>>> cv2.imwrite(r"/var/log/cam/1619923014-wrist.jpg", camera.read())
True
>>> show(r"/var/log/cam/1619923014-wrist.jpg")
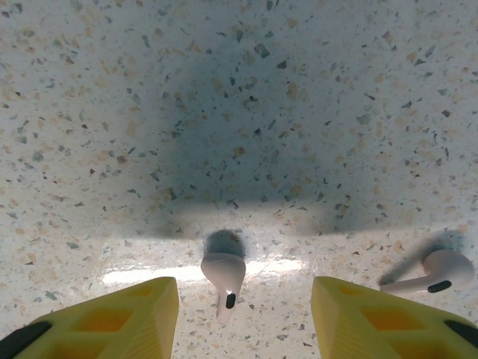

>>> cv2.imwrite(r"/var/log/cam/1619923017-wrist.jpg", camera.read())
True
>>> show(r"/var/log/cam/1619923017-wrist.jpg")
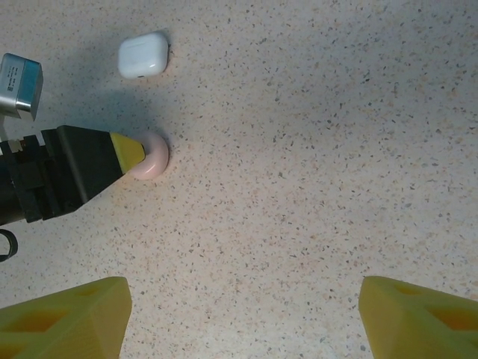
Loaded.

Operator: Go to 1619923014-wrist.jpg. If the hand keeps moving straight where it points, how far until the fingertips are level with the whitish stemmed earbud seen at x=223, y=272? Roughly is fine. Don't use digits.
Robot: one centimetre
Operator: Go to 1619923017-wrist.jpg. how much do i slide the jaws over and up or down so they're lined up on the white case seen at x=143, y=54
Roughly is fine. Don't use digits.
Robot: left by ten centimetres, then up by six centimetres
